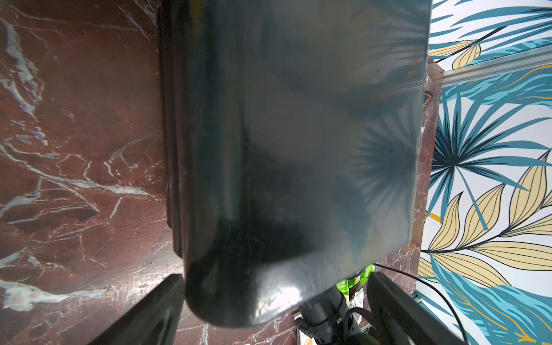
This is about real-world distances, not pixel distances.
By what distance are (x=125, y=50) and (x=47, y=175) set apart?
0.430 feet

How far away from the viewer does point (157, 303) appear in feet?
0.242

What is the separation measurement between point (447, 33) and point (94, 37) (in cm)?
70.2

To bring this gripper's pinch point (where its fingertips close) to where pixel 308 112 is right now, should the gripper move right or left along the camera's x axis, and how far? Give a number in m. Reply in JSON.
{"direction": "right", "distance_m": 0.019}

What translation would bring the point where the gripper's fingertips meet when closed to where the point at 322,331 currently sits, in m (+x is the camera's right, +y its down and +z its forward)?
(0.055, 0.124, 0.129)

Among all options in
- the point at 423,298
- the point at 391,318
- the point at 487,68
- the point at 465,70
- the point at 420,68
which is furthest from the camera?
the point at 423,298

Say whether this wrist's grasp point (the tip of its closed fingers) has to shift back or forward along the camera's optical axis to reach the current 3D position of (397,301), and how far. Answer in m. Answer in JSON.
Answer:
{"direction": "back", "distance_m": 0.022}

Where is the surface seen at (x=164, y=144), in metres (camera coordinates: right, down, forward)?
(-0.126, -0.029, 0.221)

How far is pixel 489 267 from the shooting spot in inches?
22.47

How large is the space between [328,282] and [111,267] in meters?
0.227

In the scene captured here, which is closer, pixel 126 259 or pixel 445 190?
pixel 126 259

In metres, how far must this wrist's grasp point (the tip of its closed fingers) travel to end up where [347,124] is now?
0.095

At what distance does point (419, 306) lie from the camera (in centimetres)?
7.0

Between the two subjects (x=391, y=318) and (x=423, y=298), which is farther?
(x=423, y=298)

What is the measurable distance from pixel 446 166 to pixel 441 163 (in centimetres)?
1.8

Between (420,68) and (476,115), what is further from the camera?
(476,115)

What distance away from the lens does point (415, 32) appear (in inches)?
6.02

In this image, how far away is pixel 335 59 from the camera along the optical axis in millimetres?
115

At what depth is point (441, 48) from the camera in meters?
0.536

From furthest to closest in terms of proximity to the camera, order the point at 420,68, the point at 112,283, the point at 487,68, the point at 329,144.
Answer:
the point at 487,68
the point at 112,283
the point at 420,68
the point at 329,144

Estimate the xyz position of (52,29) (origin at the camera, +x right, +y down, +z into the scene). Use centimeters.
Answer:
(-19.3, -11.5, 16.7)

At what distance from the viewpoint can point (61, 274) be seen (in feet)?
0.604

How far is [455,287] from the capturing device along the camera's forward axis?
63.5 cm

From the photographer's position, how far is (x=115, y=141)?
19.7 centimetres

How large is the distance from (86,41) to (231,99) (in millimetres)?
200

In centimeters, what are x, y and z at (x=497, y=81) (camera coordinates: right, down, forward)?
(66.5, -25.4, 57.4)

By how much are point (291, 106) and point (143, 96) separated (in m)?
0.188
